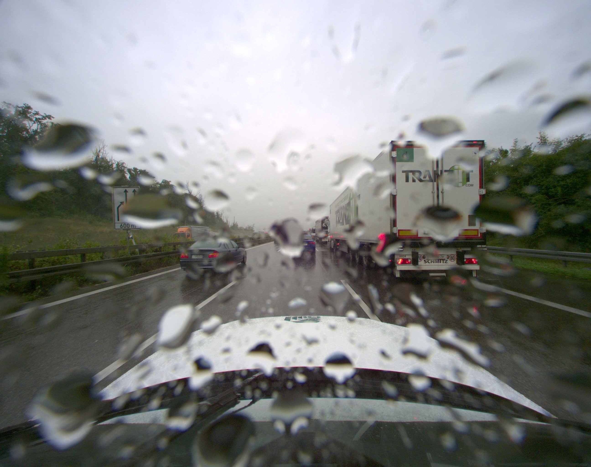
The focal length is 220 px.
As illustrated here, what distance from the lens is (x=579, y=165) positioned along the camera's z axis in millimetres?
10802

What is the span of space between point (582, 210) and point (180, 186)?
19.3 m

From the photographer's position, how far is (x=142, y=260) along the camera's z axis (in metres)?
10.5

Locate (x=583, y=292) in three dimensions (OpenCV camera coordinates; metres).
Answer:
(10.49, 2.19, 8.18)

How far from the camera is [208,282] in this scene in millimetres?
7739

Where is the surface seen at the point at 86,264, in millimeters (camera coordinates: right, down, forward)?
(-7051, 1066, 7320)

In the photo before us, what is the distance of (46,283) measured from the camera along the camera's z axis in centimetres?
673

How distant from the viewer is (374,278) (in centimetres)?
639

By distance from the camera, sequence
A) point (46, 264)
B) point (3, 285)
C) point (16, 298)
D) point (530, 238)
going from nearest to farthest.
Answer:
1. point (3, 285)
2. point (16, 298)
3. point (46, 264)
4. point (530, 238)

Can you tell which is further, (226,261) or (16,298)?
(226,261)

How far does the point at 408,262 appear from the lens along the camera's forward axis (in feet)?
20.7

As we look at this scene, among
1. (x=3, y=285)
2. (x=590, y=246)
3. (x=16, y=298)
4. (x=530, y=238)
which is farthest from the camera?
(x=530, y=238)

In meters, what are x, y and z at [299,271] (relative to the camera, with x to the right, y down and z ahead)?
(0.01, 2.59, 14.95)

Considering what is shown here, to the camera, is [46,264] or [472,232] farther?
[46,264]

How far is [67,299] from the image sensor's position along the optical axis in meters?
6.40

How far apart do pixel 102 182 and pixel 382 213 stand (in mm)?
11835

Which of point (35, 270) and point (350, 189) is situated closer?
point (35, 270)

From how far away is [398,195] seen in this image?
610cm

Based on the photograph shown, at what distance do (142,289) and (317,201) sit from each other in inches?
941

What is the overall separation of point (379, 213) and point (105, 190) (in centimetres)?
1168

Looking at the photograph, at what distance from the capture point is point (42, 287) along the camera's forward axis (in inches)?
259

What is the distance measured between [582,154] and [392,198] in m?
12.2

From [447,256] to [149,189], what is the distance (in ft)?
41.1
